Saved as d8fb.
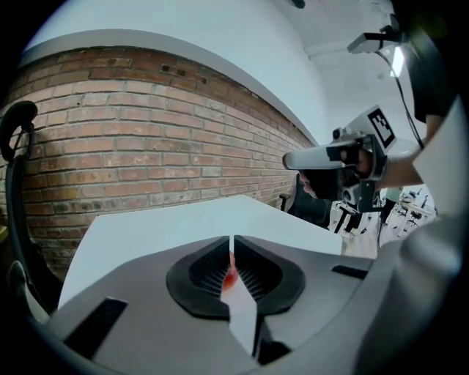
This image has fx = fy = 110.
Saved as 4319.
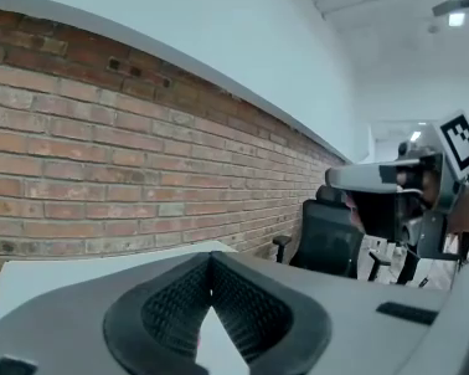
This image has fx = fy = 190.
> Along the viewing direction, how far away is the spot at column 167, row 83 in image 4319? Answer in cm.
roughly 55.8 centimetres
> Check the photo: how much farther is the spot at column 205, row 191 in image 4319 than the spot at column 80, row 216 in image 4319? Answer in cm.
roughly 33.6 centimetres
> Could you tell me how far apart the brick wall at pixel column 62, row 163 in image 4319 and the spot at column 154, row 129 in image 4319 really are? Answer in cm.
roughly 29.7 centimetres
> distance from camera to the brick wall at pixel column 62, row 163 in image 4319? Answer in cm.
roughly 37.3 centimetres
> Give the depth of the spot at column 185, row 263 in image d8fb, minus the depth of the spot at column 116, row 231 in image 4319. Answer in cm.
-45.4 centimetres
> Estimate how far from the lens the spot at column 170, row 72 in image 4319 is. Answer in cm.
roughly 55.7 centimetres
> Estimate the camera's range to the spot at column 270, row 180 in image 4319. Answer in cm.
roughly 112.4 centimetres
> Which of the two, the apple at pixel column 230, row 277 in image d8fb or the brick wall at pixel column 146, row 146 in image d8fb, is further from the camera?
the brick wall
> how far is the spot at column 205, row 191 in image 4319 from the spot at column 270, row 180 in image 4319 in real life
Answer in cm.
roughly 49.3 centimetres
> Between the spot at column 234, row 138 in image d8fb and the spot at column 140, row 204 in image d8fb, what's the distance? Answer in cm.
roughly 55.8 centimetres
